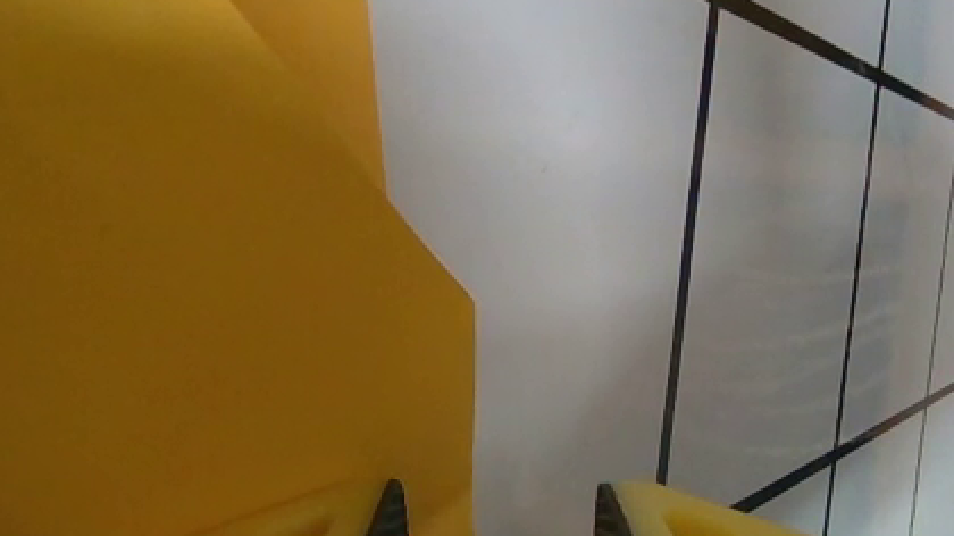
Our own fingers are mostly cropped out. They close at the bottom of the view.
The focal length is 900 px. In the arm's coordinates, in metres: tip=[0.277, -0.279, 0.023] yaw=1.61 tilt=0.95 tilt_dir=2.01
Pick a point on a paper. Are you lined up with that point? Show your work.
Paper: at (62, 166)
Going straight down, the gripper lands at: (421, 491)
Error right in the picture ≈ -0.037 m
Error up in the picture ≈ 0.039 m
Picture right, in the arm's axes = (cos(yaw), sin(yaw)) = (cos(1.61), sin(1.61)) = (-0.039, 0.999)
Picture up, in the arm's axes = (-sin(yaw), cos(yaw)) = (-0.999, -0.039)
Move = error right * picture right + error up * picture up = -0.037 * (-0.039, 0.999) + 0.039 * (-0.999, -0.039) = (-0.038, -0.038) m
New position = tip + move = (0.277, -0.279) + (-0.038, -0.038) = (0.239, -0.317) m
Length of the move = sqrt((-0.038)^2 + (-0.038)^2) = 0.054 m
Lined up (within 0.02 m)? 0.054 >= 0.02, so no
